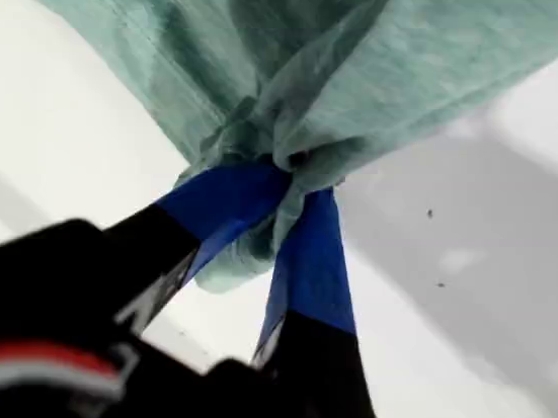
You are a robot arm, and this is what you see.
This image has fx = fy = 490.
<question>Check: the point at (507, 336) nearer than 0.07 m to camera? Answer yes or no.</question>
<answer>no</answer>
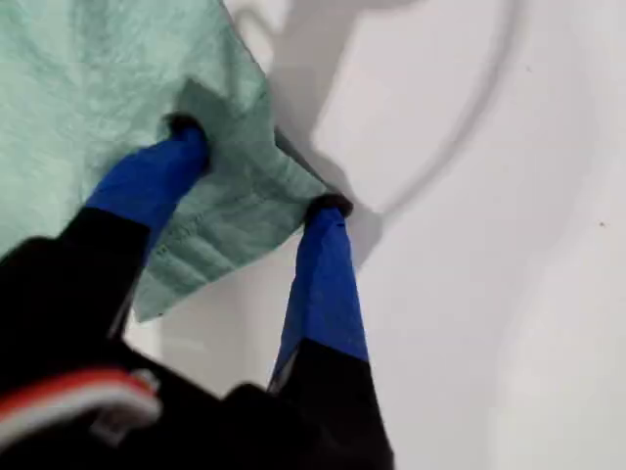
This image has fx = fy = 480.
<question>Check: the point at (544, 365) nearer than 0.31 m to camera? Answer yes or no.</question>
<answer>yes</answer>
